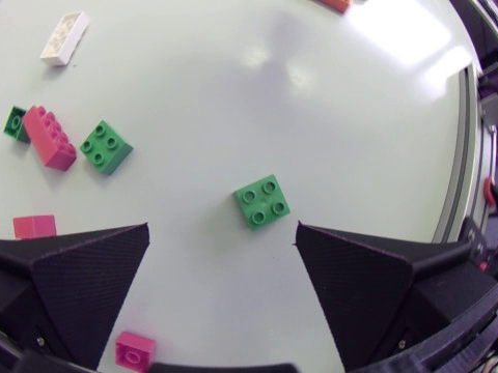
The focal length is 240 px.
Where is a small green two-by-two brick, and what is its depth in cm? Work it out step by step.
Position in the image: (263, 200)
Endpoints: (252, 182), (270, 222)
Apparent span = √((270 − 252)² + (222 − 182)²) = 44 px
Physical span ≈ 3.1 cm
Distance = focal length × physical span ÷ apparent span = 240 × 3.1 ÷ 44 = 16.9 cm
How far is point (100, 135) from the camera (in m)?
0.166
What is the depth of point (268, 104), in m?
0.193
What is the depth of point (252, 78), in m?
0.197
